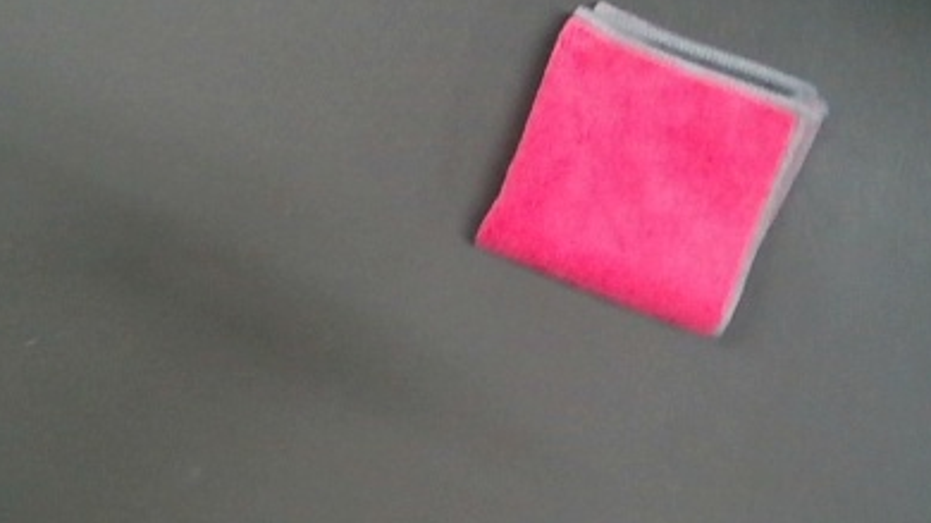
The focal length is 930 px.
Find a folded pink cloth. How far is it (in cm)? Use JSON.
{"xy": [648, 201], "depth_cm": 41.6}
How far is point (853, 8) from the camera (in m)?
0.403
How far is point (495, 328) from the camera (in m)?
0.455
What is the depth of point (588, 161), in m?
0.416
